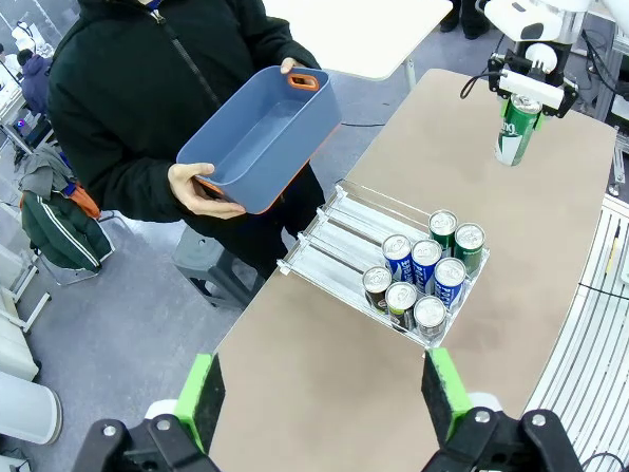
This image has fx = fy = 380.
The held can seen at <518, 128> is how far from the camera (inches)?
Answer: around 19.7 inches
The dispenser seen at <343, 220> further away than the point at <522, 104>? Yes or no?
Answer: yes
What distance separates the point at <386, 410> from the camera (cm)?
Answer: around 63.5 centimetres
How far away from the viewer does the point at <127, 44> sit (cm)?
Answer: around 56.8 centimetres
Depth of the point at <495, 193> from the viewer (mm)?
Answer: around 785 millimetres
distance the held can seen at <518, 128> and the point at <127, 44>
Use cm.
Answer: around 67.5 centimetres
